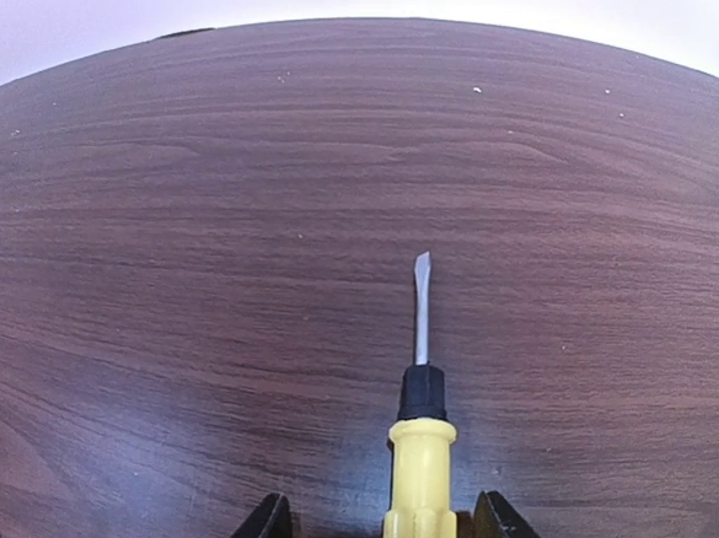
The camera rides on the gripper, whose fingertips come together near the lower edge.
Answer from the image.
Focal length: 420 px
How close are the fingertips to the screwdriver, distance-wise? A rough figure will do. About 13 millimetres straight-line.
